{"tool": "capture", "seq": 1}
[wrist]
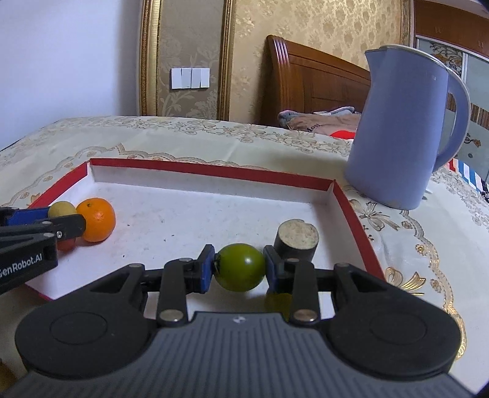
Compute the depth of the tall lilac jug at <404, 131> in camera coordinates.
9.7 in
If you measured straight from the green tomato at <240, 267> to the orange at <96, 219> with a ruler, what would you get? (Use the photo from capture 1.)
5.5 in
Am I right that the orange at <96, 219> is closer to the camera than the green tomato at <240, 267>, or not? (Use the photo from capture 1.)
No
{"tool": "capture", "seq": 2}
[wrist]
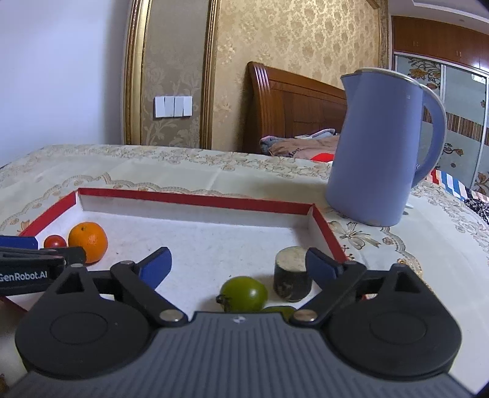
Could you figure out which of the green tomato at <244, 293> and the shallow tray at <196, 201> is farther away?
The shallow tray
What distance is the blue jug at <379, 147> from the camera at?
11.0 in
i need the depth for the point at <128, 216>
10.5 in
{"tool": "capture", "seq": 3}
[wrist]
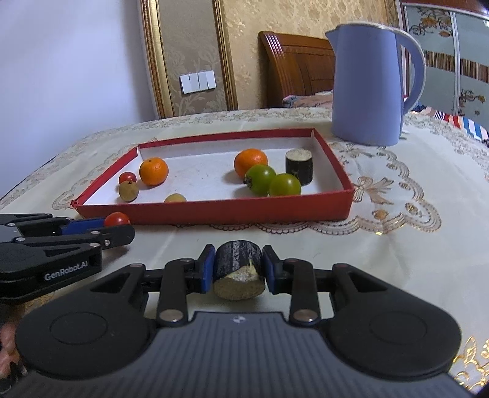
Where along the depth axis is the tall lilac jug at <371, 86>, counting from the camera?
12.7 in
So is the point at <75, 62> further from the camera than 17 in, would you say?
Yes
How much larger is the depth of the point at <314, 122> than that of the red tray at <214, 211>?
11.3 in
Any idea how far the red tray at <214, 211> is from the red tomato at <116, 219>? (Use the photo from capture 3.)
3.7 in
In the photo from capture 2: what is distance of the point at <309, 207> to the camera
10.6 in
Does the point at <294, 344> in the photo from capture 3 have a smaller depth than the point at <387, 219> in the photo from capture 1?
Yes
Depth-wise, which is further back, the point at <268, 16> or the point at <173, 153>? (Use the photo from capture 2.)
The point at <268, 16>
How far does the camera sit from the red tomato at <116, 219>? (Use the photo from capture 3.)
7.4 in
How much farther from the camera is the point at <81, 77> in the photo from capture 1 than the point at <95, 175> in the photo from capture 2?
10.3 in
